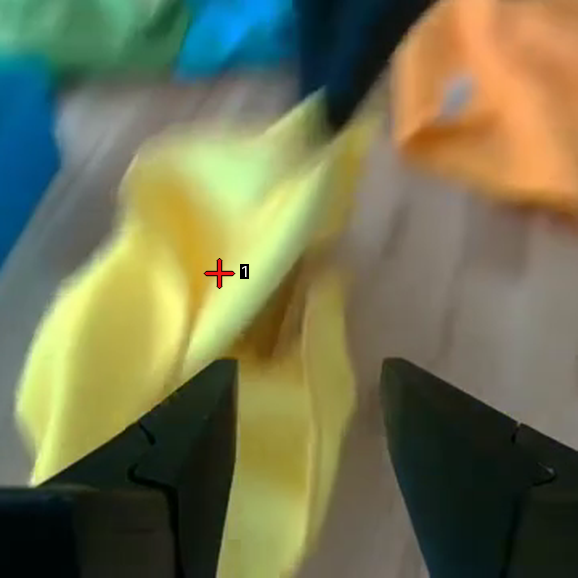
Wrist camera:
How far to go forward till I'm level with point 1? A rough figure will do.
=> Estimated 4 in.
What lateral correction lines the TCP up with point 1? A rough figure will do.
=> Maybe 1 in left.
